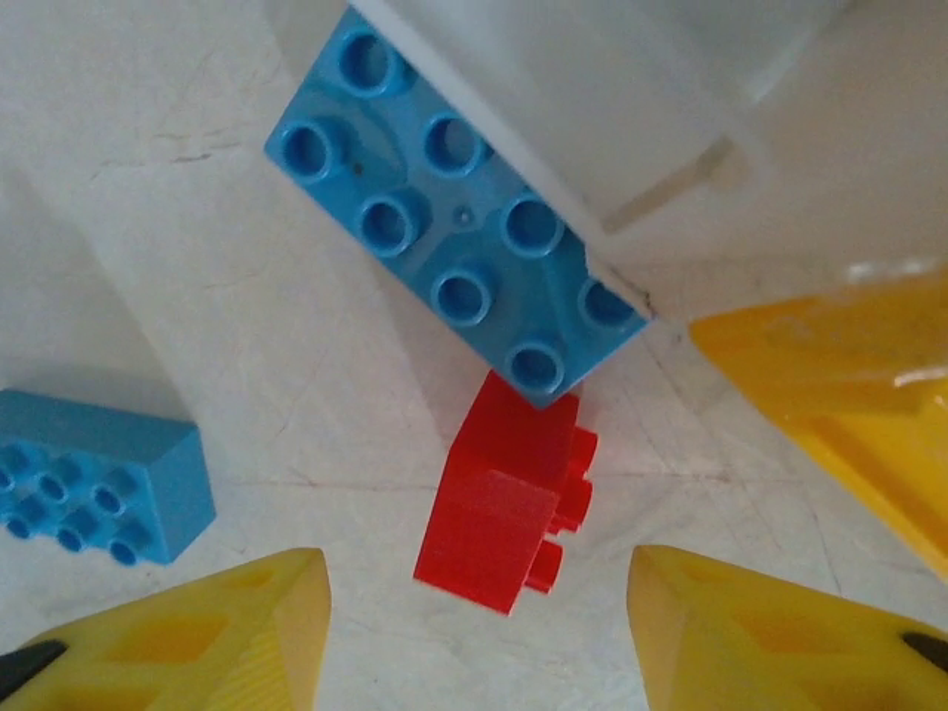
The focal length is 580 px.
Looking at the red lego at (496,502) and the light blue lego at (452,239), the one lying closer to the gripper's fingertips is the red lego.
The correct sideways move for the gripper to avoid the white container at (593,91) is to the left.
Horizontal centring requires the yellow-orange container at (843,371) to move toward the left.
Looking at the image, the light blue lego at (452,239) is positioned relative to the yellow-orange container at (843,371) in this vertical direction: up.
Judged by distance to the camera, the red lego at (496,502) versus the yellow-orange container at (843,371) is farther.
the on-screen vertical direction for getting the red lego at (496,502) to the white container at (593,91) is up
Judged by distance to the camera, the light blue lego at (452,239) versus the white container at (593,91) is farther.
